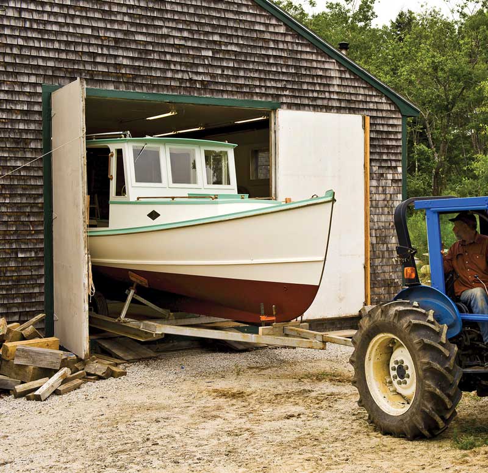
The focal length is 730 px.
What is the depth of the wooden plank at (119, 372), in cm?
897.7
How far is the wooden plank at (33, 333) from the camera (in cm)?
910.2
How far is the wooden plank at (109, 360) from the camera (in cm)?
978.9
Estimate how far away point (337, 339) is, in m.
8.711
